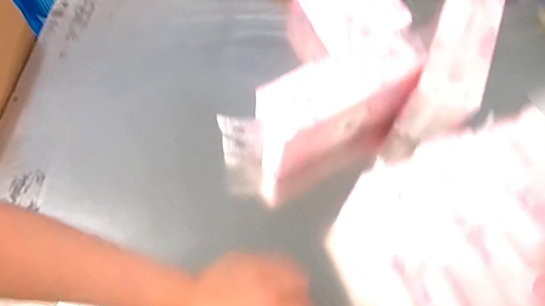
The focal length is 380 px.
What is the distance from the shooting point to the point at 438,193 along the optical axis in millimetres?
465

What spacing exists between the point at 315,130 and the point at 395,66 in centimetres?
15.1

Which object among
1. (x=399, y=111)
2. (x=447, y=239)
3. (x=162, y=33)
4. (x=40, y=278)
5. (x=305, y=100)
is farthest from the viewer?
(x=162, y=33)

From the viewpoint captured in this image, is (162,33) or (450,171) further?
(162,33)

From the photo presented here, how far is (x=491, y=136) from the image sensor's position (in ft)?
1.668

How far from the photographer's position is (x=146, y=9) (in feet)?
2.548

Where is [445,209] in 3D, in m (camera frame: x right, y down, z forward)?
(0.207, 0.067, 0.457)

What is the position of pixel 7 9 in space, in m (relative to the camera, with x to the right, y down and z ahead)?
(-0.441, -0.240, 0.638)

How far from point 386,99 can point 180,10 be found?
1.564ft

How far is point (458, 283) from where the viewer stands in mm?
420

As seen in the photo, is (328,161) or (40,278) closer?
(40,278)

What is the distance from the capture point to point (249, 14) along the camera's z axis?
820 millimetres

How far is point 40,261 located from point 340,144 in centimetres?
44.3

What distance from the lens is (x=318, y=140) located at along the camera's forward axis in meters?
0.558

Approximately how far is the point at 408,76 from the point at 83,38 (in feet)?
1.964

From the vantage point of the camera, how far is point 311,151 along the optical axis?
582 millimetres

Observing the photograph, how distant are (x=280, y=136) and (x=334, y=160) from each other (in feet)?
0.633

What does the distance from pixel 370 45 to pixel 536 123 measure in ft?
0.801

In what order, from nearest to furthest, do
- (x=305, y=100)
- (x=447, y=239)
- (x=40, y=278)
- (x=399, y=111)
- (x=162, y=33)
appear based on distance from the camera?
(x=40, y=278)
(x=447, y=239)
(x=305, y=100)
(x=399, y=111)
(x=162, y=33)

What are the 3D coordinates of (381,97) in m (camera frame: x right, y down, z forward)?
(0.159, -0.082, 0.560)

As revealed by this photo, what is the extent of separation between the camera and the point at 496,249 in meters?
0.421

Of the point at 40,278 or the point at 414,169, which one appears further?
the point at 414,169

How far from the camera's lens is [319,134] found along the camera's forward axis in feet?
1.766
